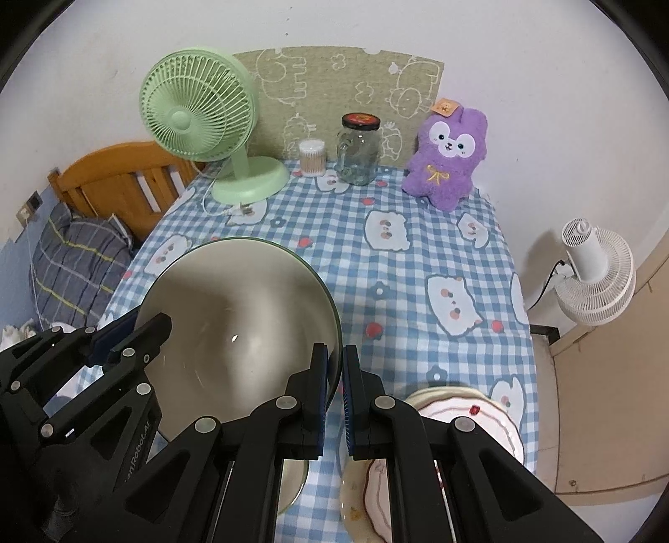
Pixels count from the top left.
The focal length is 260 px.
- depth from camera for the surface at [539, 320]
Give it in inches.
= 38.1
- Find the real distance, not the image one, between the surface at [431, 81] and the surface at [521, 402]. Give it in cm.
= 56.6
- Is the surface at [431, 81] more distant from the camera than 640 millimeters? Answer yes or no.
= no
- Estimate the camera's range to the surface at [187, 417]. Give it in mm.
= 125
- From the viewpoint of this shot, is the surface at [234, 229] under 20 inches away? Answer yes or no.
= yes
